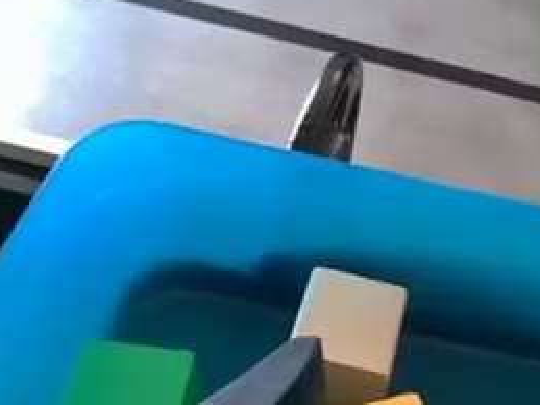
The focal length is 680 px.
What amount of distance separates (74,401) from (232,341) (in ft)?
0.186

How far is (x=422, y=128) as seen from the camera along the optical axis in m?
1.573

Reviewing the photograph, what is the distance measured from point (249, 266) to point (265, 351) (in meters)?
0.028

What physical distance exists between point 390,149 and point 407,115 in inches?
4.90

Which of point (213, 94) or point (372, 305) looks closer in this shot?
point (372, 305)

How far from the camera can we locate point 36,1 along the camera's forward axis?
5.972ft

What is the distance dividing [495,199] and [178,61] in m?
1.561

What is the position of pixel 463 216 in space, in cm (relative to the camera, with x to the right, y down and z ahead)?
(5.6, 0.4, 18.8)

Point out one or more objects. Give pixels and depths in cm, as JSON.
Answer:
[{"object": "blue bin", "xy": [146, 182], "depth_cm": 20.3}]

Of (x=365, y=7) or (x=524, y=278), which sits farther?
(x=365, y=7)

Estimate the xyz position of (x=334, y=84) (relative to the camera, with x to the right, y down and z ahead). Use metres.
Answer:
(0.024, -0.042, 0.246)

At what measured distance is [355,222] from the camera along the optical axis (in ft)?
0.650

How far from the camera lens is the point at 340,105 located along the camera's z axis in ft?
0.810

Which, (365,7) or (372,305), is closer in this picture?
(372,305)

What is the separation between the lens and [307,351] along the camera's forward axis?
0.098 m

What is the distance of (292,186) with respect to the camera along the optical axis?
0.197 meters

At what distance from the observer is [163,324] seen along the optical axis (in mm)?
227

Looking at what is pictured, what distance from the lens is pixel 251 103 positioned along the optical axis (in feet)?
5.261
